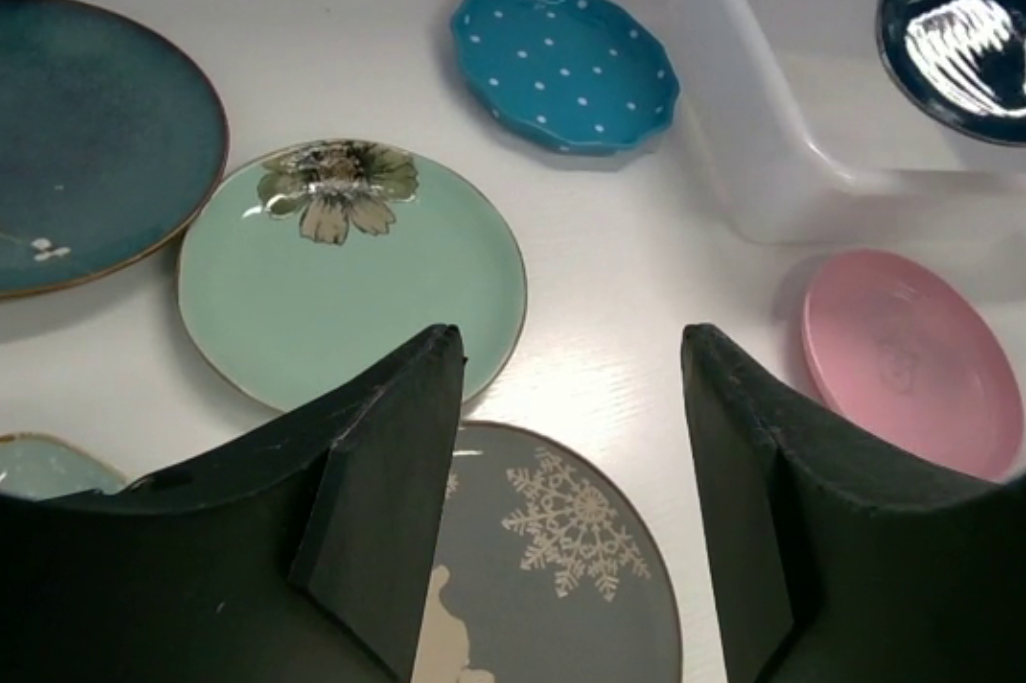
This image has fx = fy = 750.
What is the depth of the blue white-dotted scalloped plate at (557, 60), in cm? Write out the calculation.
Physical size ~ 19.7 cm
Edges: (455, 13), (671, 121)
Size in pixels = sqrt((671 - 455)**2 + (121 - 13)**2) = 241 px
Depth = focal length * physical size / size in pixels = 750 * 19.7 / 241 = 61.3 cm
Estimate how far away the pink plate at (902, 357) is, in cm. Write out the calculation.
Physical size ~ 19.5 cm
Edges: (805, 303), (1022, 412)
Size in pixels = sqrt((1022 - 805)**2 + (412 - 303)**2) = 243 px
Depth = focal length * physical size / size in pixels = 750 * 19.5 / 243 = 60.2 cm
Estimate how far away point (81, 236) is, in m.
0.393
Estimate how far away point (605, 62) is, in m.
0.657
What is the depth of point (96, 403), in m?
0.366
